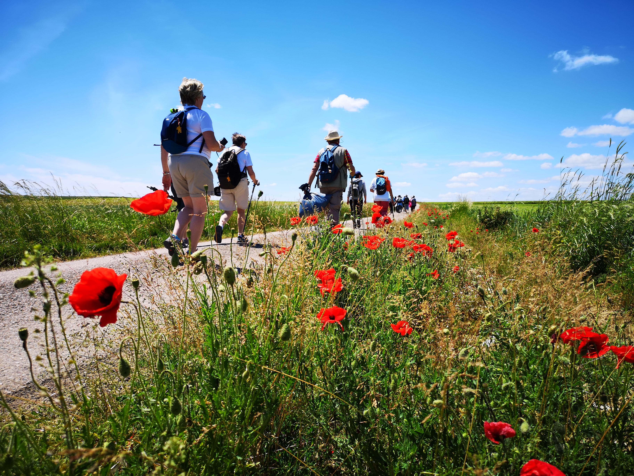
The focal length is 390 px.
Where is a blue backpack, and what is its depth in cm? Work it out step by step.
Location: (177, 133)
Edge pixels: (172, 109), (181, 153)
Size in the image = √((181 - 172)² + (153 - 109)²) = 45 px
Real size ≈ 44.6 cm
Depth = focal length · real size / size in the image = 390 · 44.6 / 45 = 386.5 cm
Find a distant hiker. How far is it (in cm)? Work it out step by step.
Location: (188, 161)
Edge pixels: (189, 80), (189, 251)
Size in the image = 251 - 80 = 171 px
Real size ≈ 175.5 cm
Depth = focal length · real size / size in the image = 390 · 175.5 / 171 = 400.3 cm
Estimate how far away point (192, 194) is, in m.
4.000
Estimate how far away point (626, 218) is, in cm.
455.2
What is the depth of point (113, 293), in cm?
165.3
